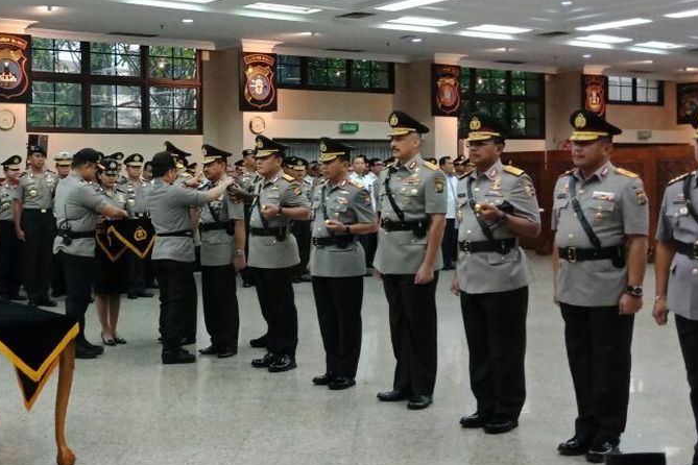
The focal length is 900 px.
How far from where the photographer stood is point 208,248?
6.68 metres

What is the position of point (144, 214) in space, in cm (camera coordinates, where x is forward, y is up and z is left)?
(970, 20, 219)

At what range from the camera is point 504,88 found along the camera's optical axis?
819 inches

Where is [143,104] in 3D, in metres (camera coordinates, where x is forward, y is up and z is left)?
(16.25, 2.30, 3.70)

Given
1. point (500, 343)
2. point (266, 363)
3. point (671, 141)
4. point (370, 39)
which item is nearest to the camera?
point (500, 343)

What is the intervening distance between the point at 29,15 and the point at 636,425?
11637 mm

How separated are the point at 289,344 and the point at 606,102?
58.5 feet

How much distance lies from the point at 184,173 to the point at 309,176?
18.3 feet

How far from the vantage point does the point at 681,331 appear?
370cm

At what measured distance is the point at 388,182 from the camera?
5.15 m

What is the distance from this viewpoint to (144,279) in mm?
10502

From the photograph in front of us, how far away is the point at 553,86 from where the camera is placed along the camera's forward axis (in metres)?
21.5

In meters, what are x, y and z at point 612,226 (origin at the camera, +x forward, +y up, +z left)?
(3.98, 0.03, -1.17)

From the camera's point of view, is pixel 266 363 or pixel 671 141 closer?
pixel 266 363

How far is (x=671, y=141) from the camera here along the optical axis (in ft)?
76.6

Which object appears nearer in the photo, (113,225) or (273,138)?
(113,225)

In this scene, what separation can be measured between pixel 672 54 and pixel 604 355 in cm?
1675

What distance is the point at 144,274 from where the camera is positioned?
10.5 metres

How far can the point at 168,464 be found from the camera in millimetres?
4181

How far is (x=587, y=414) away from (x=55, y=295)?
757 centimetres

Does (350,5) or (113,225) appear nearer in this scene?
(113,225)

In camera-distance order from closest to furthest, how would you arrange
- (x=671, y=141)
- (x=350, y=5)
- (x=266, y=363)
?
(x=266, y=363)
(x=350, y=5)
(x=671, y=141)

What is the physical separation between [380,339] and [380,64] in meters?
12.5
